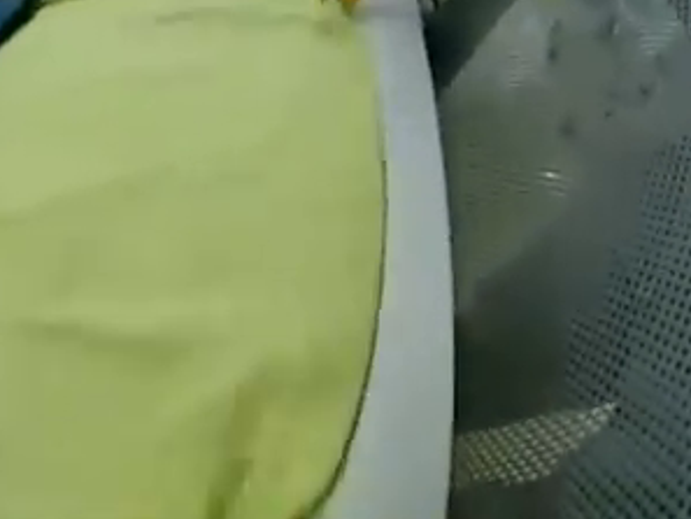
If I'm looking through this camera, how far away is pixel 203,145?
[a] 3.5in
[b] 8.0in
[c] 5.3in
[b]

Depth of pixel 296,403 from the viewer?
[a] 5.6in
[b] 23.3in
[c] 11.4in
[a]

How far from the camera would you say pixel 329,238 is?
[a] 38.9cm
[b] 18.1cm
[b]

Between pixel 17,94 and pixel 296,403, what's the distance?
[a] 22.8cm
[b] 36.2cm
[a]

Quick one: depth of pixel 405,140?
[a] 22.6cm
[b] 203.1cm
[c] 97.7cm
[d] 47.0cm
[a]

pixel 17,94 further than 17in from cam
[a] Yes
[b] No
[b]

